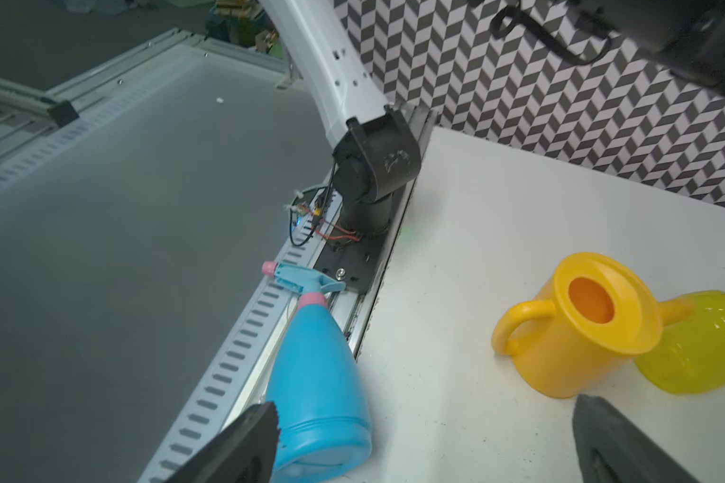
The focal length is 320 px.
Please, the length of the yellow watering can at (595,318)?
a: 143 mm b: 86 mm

a

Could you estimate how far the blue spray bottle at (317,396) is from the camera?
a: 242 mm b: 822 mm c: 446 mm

a

